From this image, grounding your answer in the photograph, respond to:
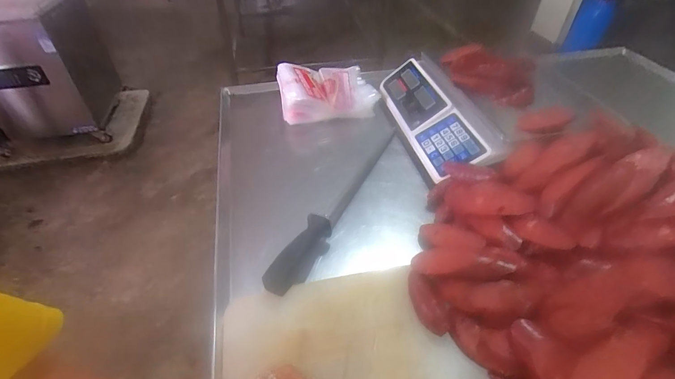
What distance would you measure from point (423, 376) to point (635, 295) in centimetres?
20.8

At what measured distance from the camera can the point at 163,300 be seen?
127.4 cm

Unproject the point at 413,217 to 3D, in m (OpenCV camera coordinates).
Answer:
(0.118, 0.044, 0.551)

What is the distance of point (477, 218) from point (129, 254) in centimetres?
149.6

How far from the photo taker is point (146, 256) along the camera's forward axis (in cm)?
146.1

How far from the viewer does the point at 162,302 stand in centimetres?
126.8

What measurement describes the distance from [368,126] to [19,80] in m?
1.693

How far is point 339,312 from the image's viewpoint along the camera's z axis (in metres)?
0.399

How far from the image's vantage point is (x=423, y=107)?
681 mm

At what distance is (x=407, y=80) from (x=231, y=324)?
0.588 m

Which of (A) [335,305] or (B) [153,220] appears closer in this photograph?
(A) [335,305]

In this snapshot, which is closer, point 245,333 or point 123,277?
point 245,333

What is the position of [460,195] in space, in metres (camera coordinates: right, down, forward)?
(0.180, 0.009, 0.517)

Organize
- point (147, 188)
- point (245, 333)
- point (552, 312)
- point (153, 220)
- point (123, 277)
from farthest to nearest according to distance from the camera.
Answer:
point (147, 188) > point (153, 220) > point (123, 277) > point (245, 333) > point (552, 312)

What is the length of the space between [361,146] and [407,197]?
145 millimetres

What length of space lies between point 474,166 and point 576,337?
27.4 centimetres

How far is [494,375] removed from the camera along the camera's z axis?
355mm

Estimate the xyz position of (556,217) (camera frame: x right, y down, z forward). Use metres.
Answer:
(0.255, 0.033, 0.411)

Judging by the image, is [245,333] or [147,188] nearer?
[245,333]

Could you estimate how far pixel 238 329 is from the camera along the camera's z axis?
1.267ft

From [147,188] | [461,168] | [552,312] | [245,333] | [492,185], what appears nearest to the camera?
[552,312]

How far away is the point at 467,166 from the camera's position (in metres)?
0.541

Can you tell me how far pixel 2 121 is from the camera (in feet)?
6.637
